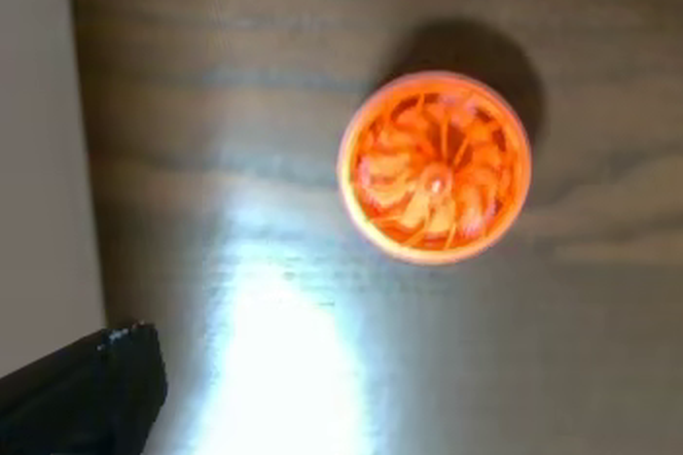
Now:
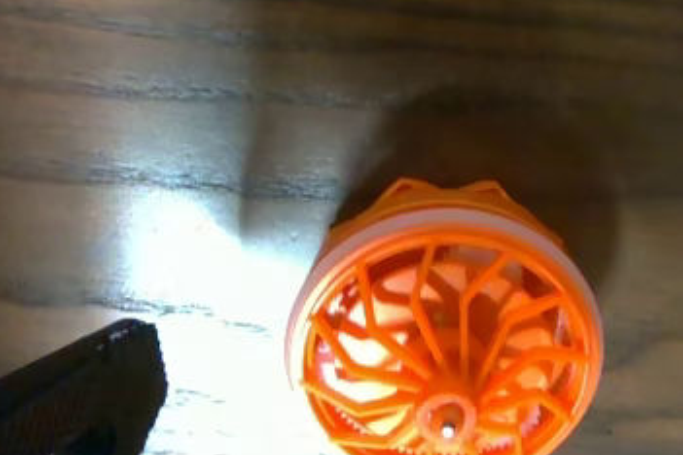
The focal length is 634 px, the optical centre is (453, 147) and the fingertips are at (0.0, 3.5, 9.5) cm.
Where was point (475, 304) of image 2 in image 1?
[450, 129]
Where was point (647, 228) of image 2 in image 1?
[563, 101]
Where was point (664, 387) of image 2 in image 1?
[582, 220]
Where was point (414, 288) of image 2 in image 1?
[414, 120]
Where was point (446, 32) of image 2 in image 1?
out of view
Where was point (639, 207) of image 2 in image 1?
[557, 88]
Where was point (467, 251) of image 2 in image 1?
[445, 97]
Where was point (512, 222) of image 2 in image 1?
[471, 79]
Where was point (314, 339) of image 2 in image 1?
[356, 156]
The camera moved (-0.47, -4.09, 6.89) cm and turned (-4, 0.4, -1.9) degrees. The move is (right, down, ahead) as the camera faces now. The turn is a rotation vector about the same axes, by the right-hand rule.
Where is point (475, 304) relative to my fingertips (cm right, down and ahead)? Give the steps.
Same point in image 1: (450, 129)
Lens distortion: small
With the camera's turn undone = (450, 129) rotated by (4, -0.4, 1.9) degrees = (447, 84)
Shift in y = 84 - 304 = -220 px
Pixels from centre = 84 - 147 = -63 px
Depth = (focal length * move down - pixels from centre * move ahead) / shift = (634 * (-4.09) - (-63) * 6.89) / (-220) = (-2593.06 - (-434.07)) / (-220) = -2158.99 / (-220) = 9.8 cm
Right of the camera = (x - centre x) * depth / focal length = (475 - 453) * 9.8 / 634 = 0.3 cm
Down from the camera = (y - centre y) * depth / focal length = (304 - 147) * 9.8 / 634 = 2.4 cm
From the fingertips = (right, down, depth) - fingertips = (0.3, 2.4, 9.8) - (0.0, 3.5, 9.5) = (0.3, -1.1, 0.3) cm
Between the fingers? maybe
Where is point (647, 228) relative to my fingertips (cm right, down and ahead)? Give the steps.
Same point in image 1: (563, 101)
Lens distortion: small
With the camera's turn undone = (563, 101) rotated by (4, -0.4, 1.9) degrees = (561, 60)
Shift in y = 60 - 228 = -168 px
Pixels from centre = 60 - 147 = -87 px
Depth = (focal length * move down - pixels from centre * move ahead) / shift = (634 * (-4.09) - (-87) * 6.89) / (-168) = (-2593.06 - (-599.43)) / (-168) = -1993.63 / (-168) = 11.9 cm
Right of the camera = (x - centre x) * depth / focal length = (647 - 453) * 11.9 / 634 = 3.6 cm
Down from the camera = (y - centre y) * depth / focal length = (228 - 147) * 11.9 / 634 = 1.5 cm
From the fingertips = (right, down, depth) - fingertips = (3.6, 1.5, 11.9) - (0.0, 3.5, 9.5) = (3.6, -2.0, 2.4) cm
Between the fingers? no
